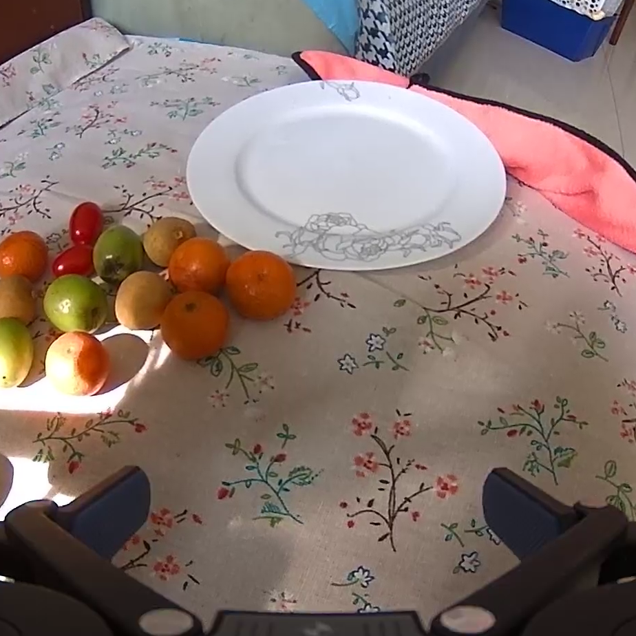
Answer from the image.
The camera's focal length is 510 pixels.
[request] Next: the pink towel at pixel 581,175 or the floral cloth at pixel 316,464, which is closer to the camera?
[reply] The floral cloth sits closer.
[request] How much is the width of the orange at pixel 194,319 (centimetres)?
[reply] Close to 3.0 centimetres.
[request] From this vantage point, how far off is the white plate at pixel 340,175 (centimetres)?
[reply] About 31.5 centimetres.
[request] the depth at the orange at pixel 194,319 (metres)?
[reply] Roughly 0.221 metres from the viewpoint.
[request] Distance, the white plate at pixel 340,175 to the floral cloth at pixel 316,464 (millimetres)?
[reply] 191 millimetres
